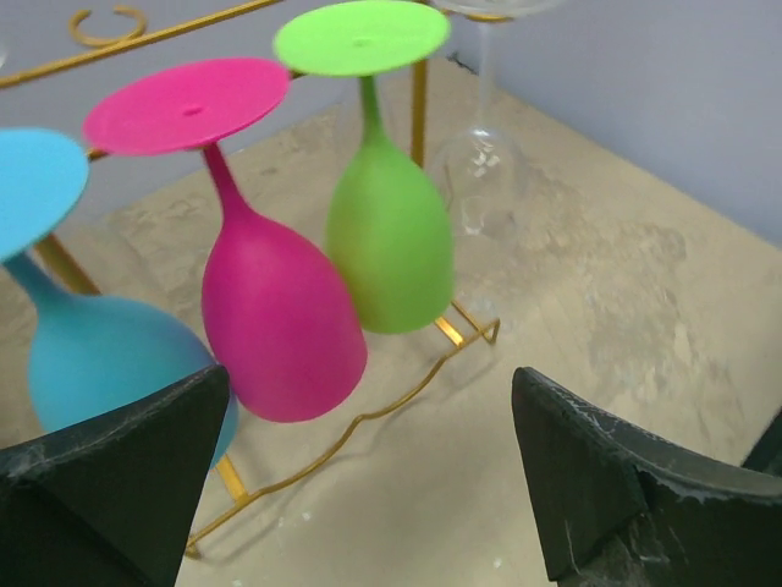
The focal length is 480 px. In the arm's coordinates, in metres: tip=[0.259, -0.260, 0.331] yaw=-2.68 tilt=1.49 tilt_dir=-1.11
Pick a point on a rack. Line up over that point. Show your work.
Rack: at (50, 250)
Where the gripper would land: (396, 556)
Offset right in the image: about -0.154 m
Offset up in the image: about 0.082 m
Image right, in the arm's axes = (cos(yaw), sin(yaw)) = (cos(-2.68), sin(-2.68)) = (-0.895, -0.445)
Image up, in the arm's axes = (-sin(yaw), cos(yaw)) = (0.445, -0.895)
Move = offset right * image right + offset up * image up = -0.154 * (-0.895, -0.445) + 0.082 * (0.445, -0.895) = (0.174, -0.005) m
New position = tip + move = (0.259, -0.260) + (0.174, -0.005) = (0.433, -0.265) m
Length of the move = sqrt(0.174^2 + (-0.005)^2) = 0.174 m
Already lined up (within 0.02 m)? 0.174 >= 0.02, so no
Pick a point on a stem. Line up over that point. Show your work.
Stem: at (235, 204)
Where the gripper would land: (396, 556)
Offset right in the image: about -0.062 m
Offset up in the image: about 0.089 m
Image right, in the arm's axes = (cos(yaw), sin(yaw)) = (cos(-2.68), sin(-2.68)) = (-0.895, -0.445)
Image up, in the arm's axes = (-sin(yaw), cos(yaw)) = (0.445, -0.895)
Move = offset right * image right + offset up * image up = -0.062 * (-0.895, -0.445) + 0.089 * (0.445, -0.895) = (0.095, -0.052) m
New position = tip + move = (0.259, -0.260) + (0.095, -0.052) = (0.354, -0.312) m
Length of the move = sqrt(0.095^2 + (-0.052)^2) = 0.108 m
Already lined up (within 0.02 m)? 0.108 >= 0.02, so no
